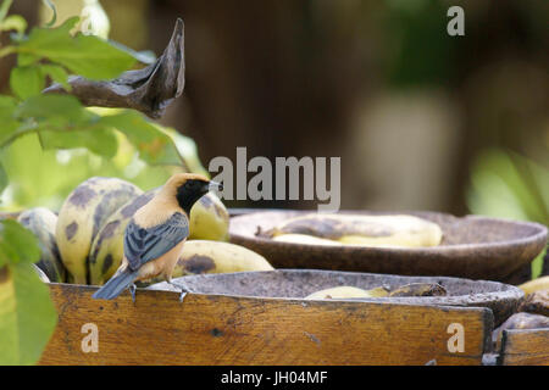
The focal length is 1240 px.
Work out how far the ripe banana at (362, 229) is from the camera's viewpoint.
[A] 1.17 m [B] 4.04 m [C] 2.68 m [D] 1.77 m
[A] 1.17 m

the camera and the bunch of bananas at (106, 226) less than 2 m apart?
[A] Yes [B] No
[A] Yes

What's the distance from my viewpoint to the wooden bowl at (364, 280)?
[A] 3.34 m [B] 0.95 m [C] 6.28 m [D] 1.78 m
[B] 0.95 m

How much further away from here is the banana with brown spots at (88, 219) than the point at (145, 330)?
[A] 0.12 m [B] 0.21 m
[B] 0.21 m

